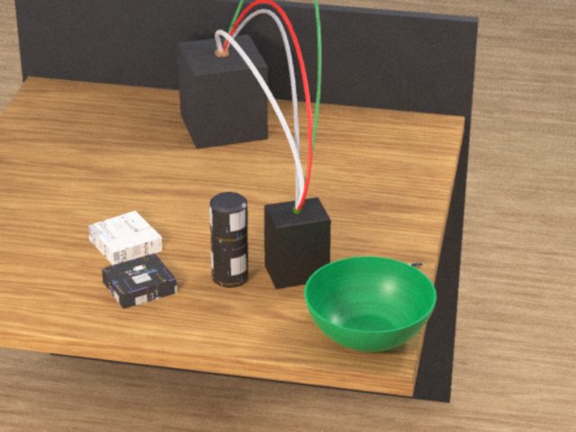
Tell me if the can at (x=229, y=239) is beyond 3.8 m from the camera. True or false? false
Estimate the camera's range to the box at (x=124, y=238). Report lengths in m. No need to be exact. 2.3 m
how far the box at (x=124, y=238) from the can at (x=229, y=239)
Report lengths in m. No need to be exact. 0.2 m
What's the distance to the bowl at (x=370, y=301) from the camera position, in m? No need to be exact. 2.2 m
Range to the spot at (x=223, y=251), in m? No need to be exact. 2.2 m
